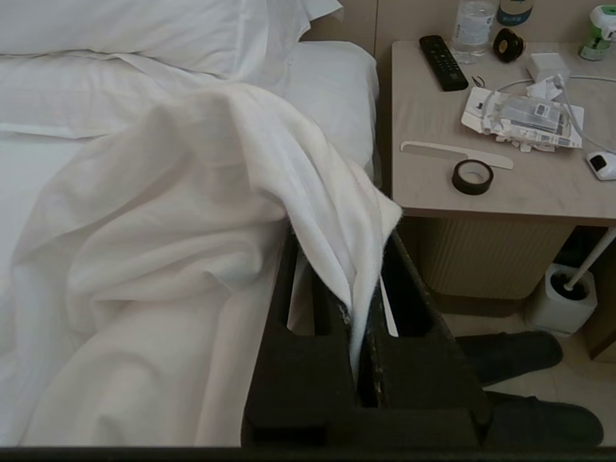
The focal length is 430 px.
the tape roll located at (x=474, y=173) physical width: 2.2 inches.
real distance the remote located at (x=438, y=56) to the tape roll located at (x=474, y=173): 12.5 inches.
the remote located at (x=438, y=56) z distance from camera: 32.9 inches.
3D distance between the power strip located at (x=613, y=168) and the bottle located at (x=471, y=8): 15.1 inches.
